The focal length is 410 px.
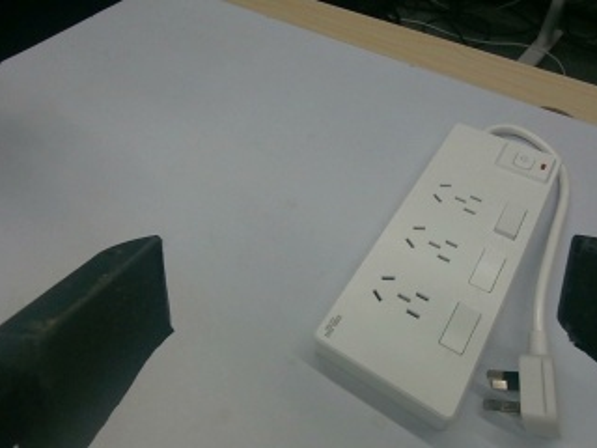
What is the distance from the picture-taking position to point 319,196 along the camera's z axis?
1.062 ft

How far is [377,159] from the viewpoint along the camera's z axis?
34.2 cm

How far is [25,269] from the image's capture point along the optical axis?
309mm

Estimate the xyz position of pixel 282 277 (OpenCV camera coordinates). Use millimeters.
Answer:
(-11, 37, 284)

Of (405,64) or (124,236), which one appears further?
(405,64)

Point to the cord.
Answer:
[553,232]

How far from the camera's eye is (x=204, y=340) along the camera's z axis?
0.262 metres

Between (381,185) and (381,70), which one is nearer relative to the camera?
(381,185)

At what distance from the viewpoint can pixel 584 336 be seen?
81 millimetres

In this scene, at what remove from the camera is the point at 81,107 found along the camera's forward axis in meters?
0.423

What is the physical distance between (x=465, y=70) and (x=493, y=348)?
324 mm

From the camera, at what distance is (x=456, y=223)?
0.266 m

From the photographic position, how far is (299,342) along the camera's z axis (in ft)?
0.837

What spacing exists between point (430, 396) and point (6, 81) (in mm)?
525

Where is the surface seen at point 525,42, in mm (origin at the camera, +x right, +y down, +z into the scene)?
(874, -702, 1501)

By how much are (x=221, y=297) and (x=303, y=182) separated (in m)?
0.116

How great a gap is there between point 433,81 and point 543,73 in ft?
0.445

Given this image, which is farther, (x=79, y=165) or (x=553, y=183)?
(x=79, y=165)

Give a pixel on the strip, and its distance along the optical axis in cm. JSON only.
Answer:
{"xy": [437, 271], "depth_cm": 24.7}
